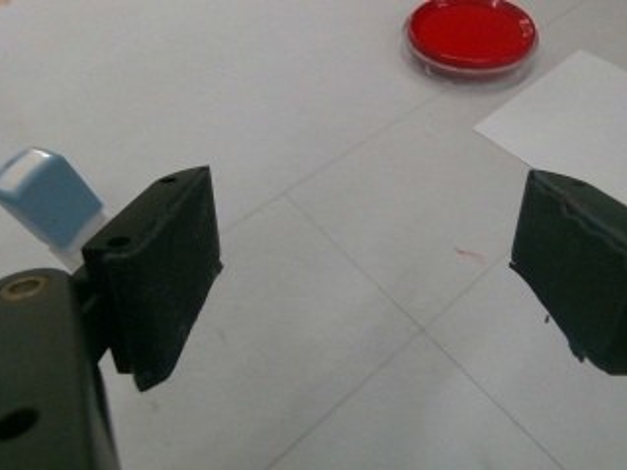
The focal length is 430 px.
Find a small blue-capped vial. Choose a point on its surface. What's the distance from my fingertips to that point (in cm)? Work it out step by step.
Where the fingertips would meet: pixel (357, 216), depth ~ 10.8 cm
Small blue-capped vial: pixel (46, 198), depth ~ 14.1 cm
Ahead = object depth - fingertip depth = 14.1 - 10.8 = 3.3 cm
Right of the fingertips ~ -10.3 cm
Down from the fingertips ~ -0.8 cm
Straight-line distance = sqrt(ahead**2 + right**2 + down**2) = sqrt(3.3**2 + (-10.3)**2 + (-0.8)**2) = 10.8 cm
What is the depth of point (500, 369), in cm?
15.5
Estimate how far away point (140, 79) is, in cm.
26.1
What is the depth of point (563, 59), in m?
0.257
